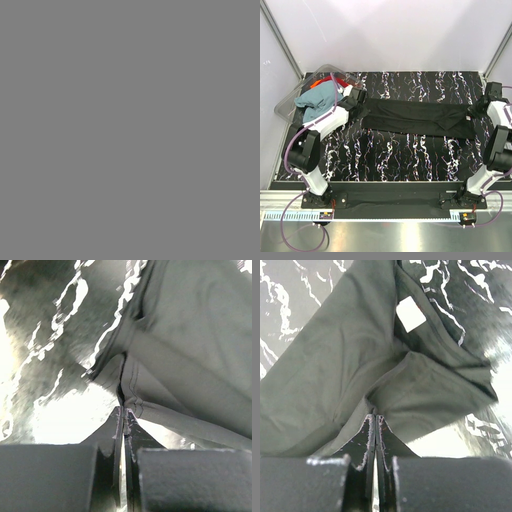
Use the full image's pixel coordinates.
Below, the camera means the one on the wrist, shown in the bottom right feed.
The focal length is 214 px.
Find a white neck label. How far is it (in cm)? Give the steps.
Location: (410, 314)
Endpoints: (401, 301), (417, 326)
Apparent size = sqrt((417 - 401)^2 + (326 - 301)^2) = 30 px
Real size: about 3.3 cm
Depth = focal length * real size / apparent size = 214 * 3.3 / 30 = 23.5 cm
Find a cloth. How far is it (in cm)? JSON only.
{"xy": [343, 363], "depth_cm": 29.6}
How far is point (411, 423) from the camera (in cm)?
27.9
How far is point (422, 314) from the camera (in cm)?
23.4
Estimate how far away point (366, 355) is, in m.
0.276
